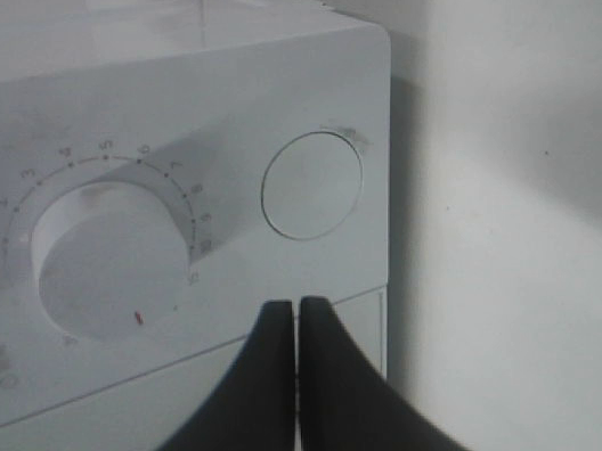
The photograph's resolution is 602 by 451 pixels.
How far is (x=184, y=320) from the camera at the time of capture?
173 mm

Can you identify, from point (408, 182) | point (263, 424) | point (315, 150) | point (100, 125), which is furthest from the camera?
point (408, 182)

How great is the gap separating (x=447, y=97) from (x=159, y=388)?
0.13 meters

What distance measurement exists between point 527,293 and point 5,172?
141mm

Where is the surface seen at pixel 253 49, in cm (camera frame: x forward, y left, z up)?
(15.1, 1.3, 4.7)

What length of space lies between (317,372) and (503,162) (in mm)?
100

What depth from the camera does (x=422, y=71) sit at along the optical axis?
0.611ft

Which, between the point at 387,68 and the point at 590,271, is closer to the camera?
the point at 590,271

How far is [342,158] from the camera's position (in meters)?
0.17

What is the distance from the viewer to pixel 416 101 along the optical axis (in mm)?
192

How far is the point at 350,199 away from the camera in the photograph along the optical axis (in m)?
0.18

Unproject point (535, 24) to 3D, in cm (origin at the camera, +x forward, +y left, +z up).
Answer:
(14.3, -5.8, 5.0)

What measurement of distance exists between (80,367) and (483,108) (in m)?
0.14

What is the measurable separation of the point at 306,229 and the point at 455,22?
0.08 metres

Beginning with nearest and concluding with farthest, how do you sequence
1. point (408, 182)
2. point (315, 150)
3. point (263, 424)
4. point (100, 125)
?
point (263, 424)
point (100, 125)
point (315, 150)
point (408, 182)

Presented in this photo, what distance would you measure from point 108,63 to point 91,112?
13 millimetres

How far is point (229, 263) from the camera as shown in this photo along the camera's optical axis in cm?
17.2

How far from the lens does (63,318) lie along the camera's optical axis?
0.14 m

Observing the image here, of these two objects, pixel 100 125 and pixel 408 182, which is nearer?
pixel 100 125

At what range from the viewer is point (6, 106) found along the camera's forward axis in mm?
128

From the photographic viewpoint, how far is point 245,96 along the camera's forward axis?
153 millimetres

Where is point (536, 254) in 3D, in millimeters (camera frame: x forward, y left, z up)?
(159, -64, -8)

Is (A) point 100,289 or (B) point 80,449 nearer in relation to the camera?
(A) point 100,289
